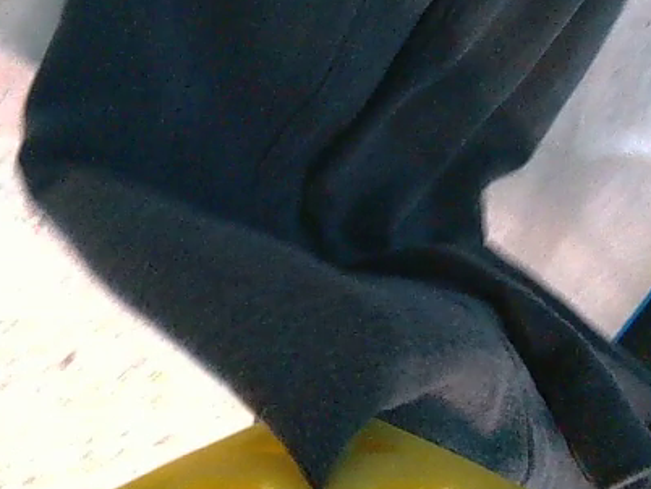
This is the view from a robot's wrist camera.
which of point x=81, y=449 and point x=643, y=348 does the camera see from farther away
Answer: Between point x=81, y=449 and point x=643, y=348, the object deeper in the scene is point x=643, y=348.
What distance is point x=70, y=120 from the camera at?
Answer: Along the camera's viewing axis, point x=70, y=120 is 15.4cm out.
Hey, which is nearer the camera, point x=494, y=136 or point x=648, y=63?
Answer: Of the two, point x=494, y=136 and point x=648, y=63, the one nearest the camera is point x=494, y=136.
What's the depth of point x=175, y=441 in this frame?
Answer: The distance from the camera to point x=175, y=441 is 26.8cm.
Point x=70, y=120 from point x=643, y=348, distance?
Answer: The straight-line distance between point x=70, y=120 and point x=643, y=348 is 70.5cm.
is point x=596, y=256 closer than 72cm to the camera
True or false?
Answer: True
What is the direct line distance between point x=175, y=441 and point x=596, y=256?
Answer: The distance separating point x=175, y=441 and point x=596, y=256 is roughly 35.6cm.
